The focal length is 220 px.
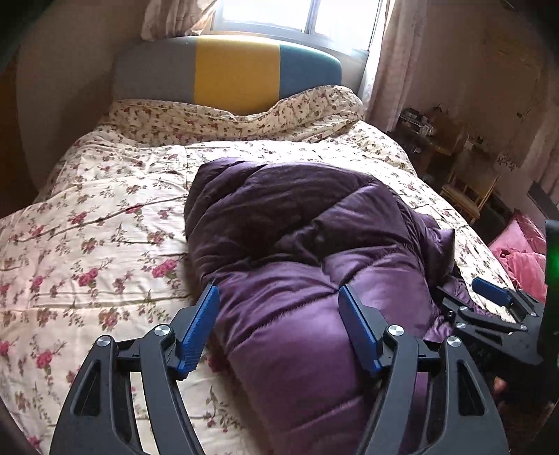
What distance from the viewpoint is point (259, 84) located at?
76.8cm

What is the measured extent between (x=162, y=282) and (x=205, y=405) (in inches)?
4.97

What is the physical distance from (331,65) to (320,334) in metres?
1.233

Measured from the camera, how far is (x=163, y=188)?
0.292 m

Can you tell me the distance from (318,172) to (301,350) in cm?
13.0

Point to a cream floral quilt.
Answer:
(91, 224)

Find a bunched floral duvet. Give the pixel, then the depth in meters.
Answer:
(227, 116), 0.726 meters

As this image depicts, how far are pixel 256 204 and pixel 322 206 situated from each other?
1.95 inches

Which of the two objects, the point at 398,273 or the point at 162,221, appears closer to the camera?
the point at 398,273

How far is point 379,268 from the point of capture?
0.131 m

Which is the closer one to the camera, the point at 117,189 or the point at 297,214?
the point at 297,214

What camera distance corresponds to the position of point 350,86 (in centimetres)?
112.6

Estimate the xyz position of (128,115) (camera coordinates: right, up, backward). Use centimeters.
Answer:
(-59.5, 46.9, -59.7)

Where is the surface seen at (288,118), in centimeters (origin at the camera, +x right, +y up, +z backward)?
(3.8, 52.6, -87.7)

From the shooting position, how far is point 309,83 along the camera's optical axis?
856 mm

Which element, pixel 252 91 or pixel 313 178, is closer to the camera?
pixel 313 178

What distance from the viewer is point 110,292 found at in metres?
0.165

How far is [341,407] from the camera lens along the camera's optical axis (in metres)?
0.068

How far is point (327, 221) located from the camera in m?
0.153
